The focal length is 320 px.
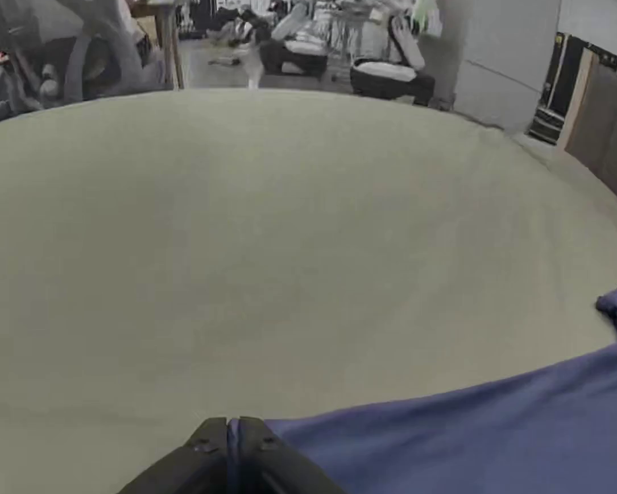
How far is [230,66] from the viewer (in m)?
3.377

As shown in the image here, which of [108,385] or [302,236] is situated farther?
[302,236]

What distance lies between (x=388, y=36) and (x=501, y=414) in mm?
3239

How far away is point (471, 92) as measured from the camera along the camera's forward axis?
8.621ft

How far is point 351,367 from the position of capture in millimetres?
196

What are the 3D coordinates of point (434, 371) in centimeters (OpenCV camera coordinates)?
(8.9, 8.0, 20.2)

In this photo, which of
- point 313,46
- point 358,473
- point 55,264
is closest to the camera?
point 358,473

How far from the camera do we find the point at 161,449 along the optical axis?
0.134 metres

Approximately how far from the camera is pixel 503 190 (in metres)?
0.466

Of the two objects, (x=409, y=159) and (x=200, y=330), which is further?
(x=409, y=159)

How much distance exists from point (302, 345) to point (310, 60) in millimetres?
3495

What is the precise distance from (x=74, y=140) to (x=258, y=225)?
0.375 meters

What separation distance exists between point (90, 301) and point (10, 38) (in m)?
0.963

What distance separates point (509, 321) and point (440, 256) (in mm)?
88

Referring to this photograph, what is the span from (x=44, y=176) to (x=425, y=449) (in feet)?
1.614

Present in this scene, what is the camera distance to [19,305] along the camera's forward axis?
0.574 ft

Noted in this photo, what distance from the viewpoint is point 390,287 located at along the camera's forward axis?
25.7 centimetres

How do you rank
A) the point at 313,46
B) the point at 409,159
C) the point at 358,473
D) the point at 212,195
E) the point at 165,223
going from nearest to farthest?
the point at 358,473, the point at 165,223, the point at 212,195, the point at 409,159, the point at 313,46

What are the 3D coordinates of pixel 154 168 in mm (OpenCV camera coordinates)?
(-178, -99, 350)

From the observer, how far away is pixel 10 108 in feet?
2.720

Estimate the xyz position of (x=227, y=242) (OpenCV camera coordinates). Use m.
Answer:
(-0.067, -0.004, 0.265)

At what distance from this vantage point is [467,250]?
0.318 m
